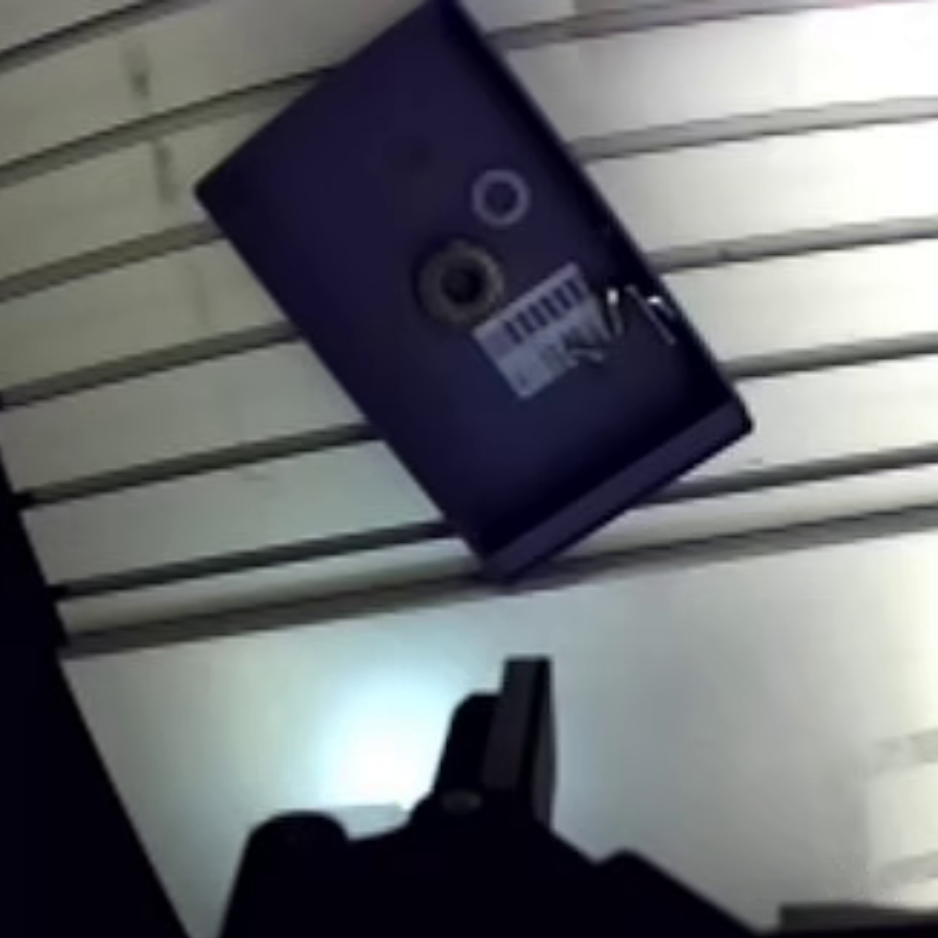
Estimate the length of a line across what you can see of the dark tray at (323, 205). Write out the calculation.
Actual size ≈ 12.9 cm
Edges: (347, 390), (605, 202)
Apparent size = √((605 − 347)² + (390 − 202)²) = 319 px
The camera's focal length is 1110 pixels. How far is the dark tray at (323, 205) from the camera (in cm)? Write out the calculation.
Distance = focal length × actual size / apparent size = 1110 × 12.9 / 319 = 44.9 cm
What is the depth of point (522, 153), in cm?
41.0
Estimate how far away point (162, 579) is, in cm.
49.5
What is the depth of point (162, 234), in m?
0.430
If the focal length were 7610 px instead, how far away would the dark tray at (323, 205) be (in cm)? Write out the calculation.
Distance = focal length × actual size / apparent size = 7610 × 12.9 / 319 = 307.7 cm
